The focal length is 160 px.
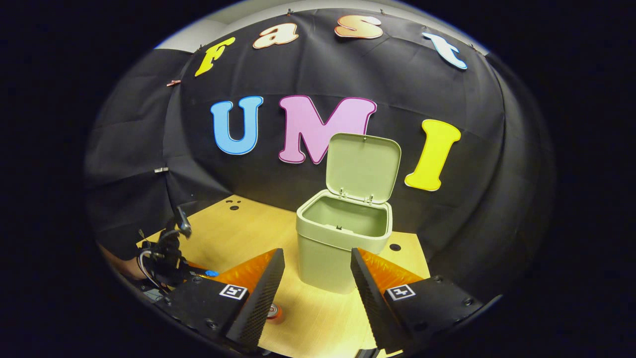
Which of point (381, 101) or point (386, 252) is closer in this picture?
point (381, 101)

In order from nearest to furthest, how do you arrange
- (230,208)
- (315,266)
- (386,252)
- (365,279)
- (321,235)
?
1. (365,279)
2. (321,235)
3. (315,266)
4. (386,252)
5. (230,208)

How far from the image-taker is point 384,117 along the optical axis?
44.9cm

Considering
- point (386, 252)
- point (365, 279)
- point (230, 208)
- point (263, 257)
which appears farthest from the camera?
point (230, 208)

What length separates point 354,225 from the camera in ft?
1.629

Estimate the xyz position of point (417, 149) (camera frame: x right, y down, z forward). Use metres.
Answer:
(0.342, -0.134, 0.461)

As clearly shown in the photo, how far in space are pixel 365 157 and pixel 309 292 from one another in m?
0.455

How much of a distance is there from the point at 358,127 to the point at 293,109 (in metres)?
0.247

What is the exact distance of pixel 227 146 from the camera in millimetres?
656

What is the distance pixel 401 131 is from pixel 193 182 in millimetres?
1152

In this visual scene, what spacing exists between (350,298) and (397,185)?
1.538 ft

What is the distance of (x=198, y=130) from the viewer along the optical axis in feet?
2.154

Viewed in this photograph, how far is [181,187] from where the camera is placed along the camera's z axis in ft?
2.439

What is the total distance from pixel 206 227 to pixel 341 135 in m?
0.691

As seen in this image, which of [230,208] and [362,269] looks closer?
[362,269]

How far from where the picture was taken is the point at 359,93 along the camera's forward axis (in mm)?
437

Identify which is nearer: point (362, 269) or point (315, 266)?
point (362, 269)

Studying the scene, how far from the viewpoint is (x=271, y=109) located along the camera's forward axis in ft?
1.788

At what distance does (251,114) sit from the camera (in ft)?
1.862

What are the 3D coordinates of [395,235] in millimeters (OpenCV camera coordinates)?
(365, 275, 654)

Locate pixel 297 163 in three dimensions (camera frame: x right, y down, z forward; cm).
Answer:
(-8.2, -9.1, 62.5)

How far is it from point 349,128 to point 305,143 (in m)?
0.174

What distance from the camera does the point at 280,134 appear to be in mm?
585
